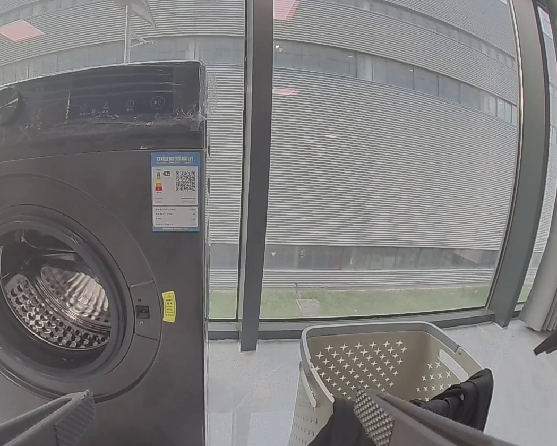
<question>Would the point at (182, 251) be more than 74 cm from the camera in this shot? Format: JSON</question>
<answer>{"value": false}</answer>
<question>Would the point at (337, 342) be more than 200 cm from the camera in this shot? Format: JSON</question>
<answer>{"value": false}</answer>
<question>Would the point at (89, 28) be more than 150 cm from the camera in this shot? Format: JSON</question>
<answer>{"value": false}</answer>
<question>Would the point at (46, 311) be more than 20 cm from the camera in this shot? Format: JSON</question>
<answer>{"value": true}</answer>
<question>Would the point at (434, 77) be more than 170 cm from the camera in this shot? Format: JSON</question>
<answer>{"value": false}</answer>
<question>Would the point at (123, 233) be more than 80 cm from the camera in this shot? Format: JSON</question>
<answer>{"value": false}</answer>
